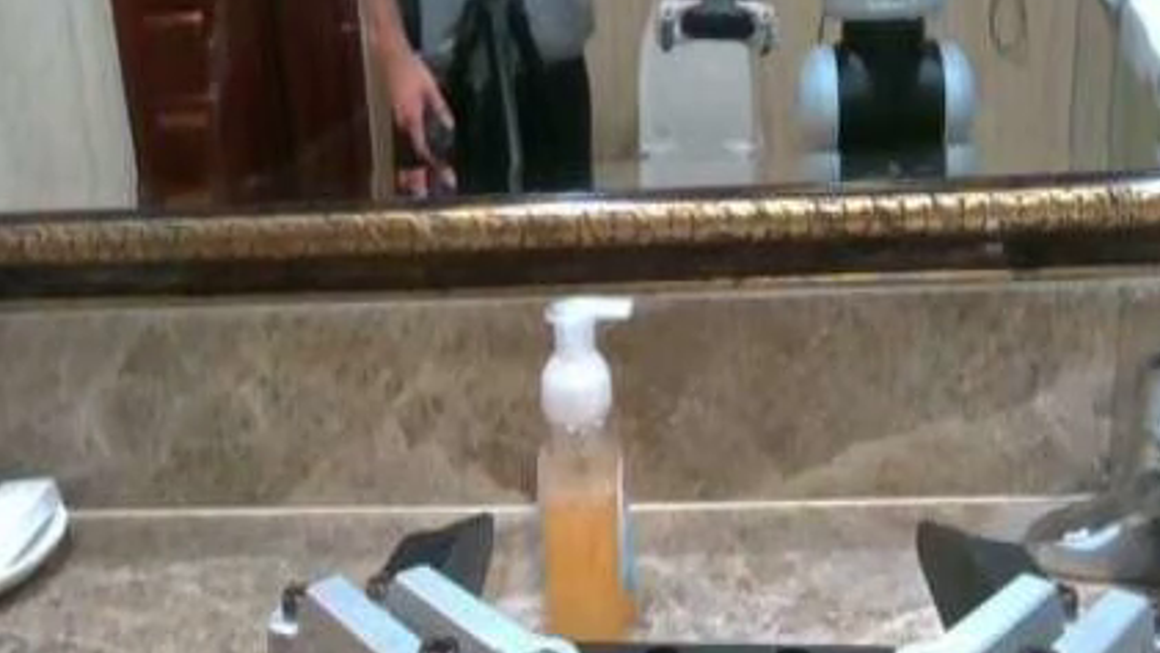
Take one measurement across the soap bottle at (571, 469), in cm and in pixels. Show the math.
True size: about 4.1 cm
Edge pixels: (538, 470), (623, 469)
Size in the image = sqrt((623 - 538)^2 + (470 - 469)^2) = 85 px
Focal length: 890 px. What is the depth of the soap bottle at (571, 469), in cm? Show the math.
Distance = focal length * true size / size in the image = 890 * 4.1 / 85 = 42.9 cm
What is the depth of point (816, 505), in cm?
51.6
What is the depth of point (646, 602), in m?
0.46
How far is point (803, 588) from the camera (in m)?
0.46
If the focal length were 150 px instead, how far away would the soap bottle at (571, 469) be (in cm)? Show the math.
Distance = focal length * true size / size in the image = 150 * 4.1 / 85 = 7.2 cm
